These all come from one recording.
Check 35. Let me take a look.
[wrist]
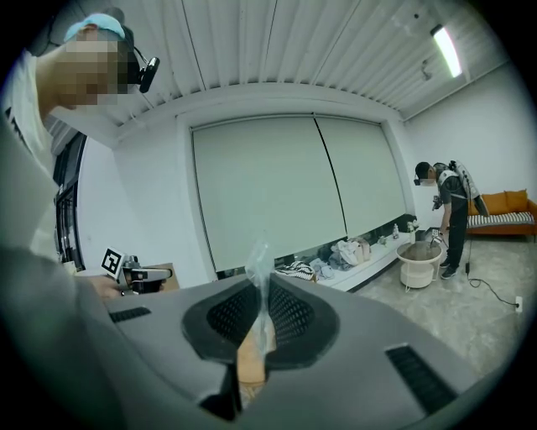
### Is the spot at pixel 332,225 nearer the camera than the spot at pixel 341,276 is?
No

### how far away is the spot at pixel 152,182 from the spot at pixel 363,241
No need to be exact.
Somewhere around 9 ft.

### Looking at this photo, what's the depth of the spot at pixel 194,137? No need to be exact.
Depth: 5 ft.

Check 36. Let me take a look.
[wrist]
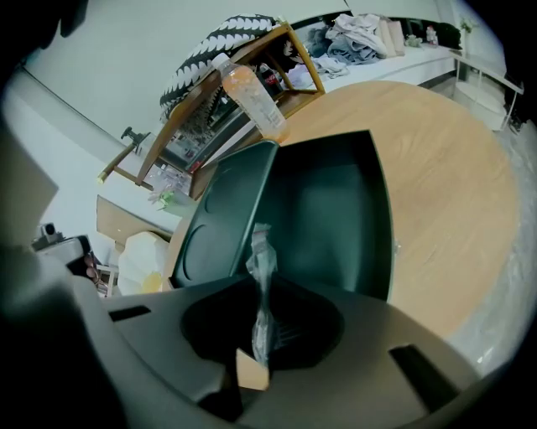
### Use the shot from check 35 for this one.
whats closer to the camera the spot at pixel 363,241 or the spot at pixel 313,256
The spot at pixel 363,241 is in front.

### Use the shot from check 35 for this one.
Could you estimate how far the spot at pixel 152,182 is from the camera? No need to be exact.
Somewhere near 4 ft.

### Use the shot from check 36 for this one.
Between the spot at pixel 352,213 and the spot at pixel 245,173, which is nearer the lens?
Going with the spot at pixel 352,213.

